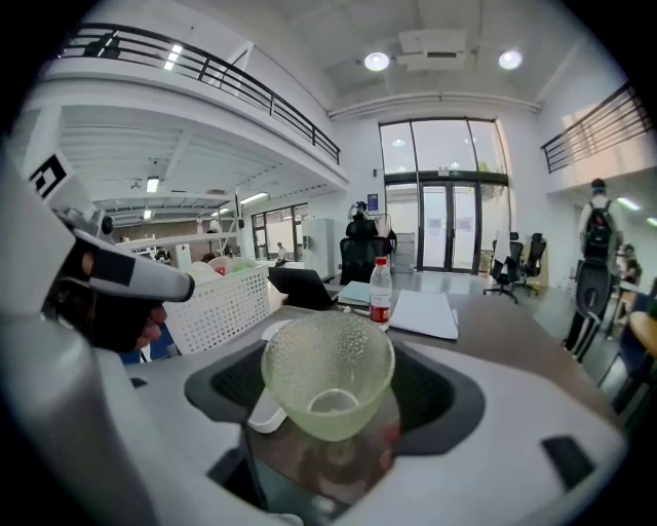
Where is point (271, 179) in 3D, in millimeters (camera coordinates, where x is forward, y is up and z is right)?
(3325, 2104, -1417)

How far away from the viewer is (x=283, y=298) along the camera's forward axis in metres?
0.726

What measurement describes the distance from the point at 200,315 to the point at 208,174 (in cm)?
357.9

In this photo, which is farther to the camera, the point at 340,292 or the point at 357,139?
the point at 357,139

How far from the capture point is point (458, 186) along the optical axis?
9.443 ft

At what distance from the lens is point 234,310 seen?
1.266 ft

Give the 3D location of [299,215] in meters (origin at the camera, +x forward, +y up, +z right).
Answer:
(4.886, 1.677, -1.017)

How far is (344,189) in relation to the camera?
12.543 ft

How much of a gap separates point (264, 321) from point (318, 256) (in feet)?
12.256

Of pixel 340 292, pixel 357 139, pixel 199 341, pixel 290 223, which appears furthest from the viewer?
pixel 290 223

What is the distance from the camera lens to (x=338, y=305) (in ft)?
2.028

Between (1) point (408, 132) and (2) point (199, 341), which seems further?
(1) point (408, 132)

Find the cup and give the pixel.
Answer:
[330,371]

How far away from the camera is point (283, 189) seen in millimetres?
4200

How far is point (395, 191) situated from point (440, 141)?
1.842 meters

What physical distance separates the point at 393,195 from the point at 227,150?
372.0cm

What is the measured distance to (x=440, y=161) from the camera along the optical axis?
2.903m

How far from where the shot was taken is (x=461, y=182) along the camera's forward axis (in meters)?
2.816
